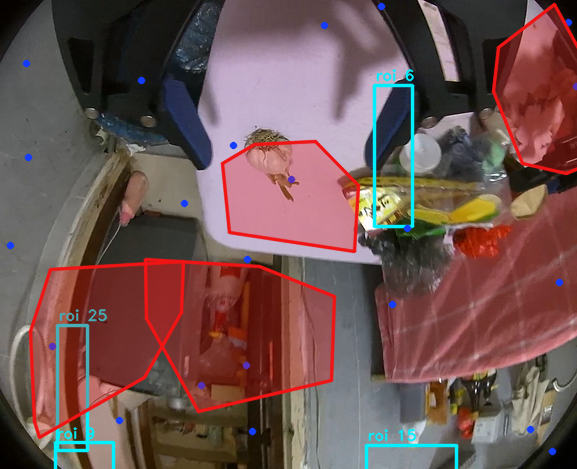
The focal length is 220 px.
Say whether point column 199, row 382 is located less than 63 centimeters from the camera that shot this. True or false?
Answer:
false
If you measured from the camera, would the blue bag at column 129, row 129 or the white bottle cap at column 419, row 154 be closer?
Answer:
white bottle cap
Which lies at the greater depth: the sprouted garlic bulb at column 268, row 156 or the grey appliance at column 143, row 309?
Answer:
grey appliance
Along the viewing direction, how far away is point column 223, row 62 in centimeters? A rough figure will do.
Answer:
11
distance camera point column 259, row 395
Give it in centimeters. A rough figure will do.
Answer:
101
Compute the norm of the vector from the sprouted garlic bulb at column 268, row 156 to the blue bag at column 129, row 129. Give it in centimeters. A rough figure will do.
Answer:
25
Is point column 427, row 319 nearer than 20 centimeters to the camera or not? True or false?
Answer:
false
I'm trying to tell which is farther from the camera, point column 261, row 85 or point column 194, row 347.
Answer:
point column 194, row 347
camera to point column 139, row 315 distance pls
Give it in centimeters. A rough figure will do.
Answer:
70
